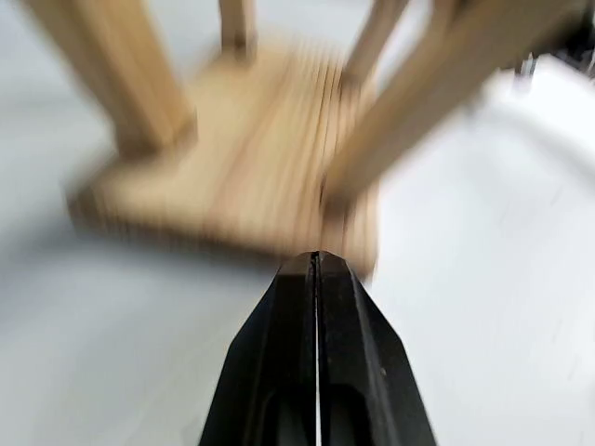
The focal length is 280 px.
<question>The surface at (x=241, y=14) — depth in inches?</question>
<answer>7.9 inches</answer>
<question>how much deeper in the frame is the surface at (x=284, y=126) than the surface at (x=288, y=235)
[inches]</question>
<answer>2.1 inches</answer>
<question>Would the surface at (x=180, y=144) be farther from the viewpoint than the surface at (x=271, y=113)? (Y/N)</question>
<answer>N</answer>
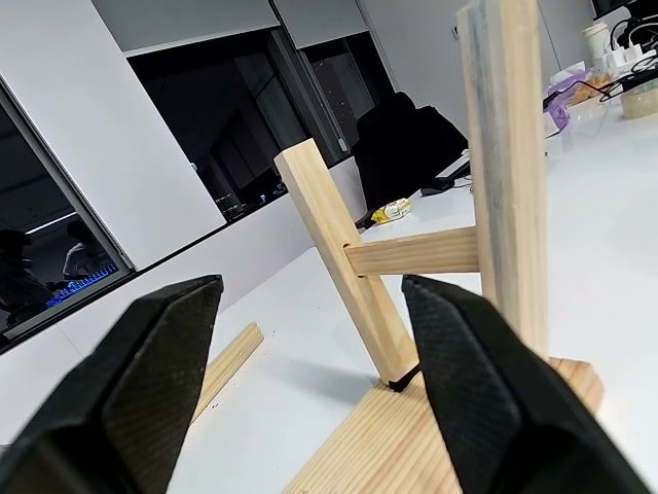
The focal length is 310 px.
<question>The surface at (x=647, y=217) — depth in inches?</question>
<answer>12.5 inches</answer>
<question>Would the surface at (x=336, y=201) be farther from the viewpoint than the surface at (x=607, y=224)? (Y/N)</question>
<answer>N</answer>
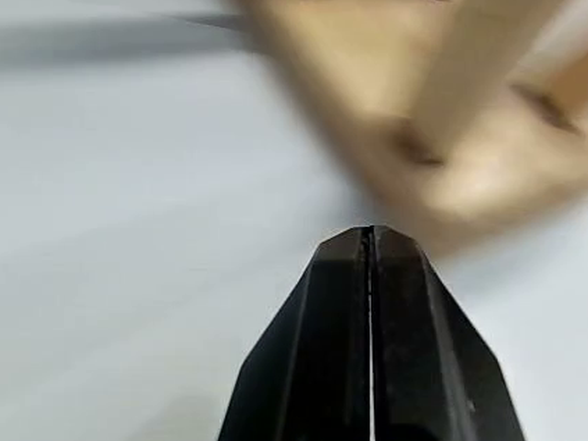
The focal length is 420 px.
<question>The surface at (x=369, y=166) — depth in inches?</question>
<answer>6.6 inches</answer>
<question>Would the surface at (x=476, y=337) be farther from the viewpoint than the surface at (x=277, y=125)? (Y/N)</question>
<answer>N</answer>
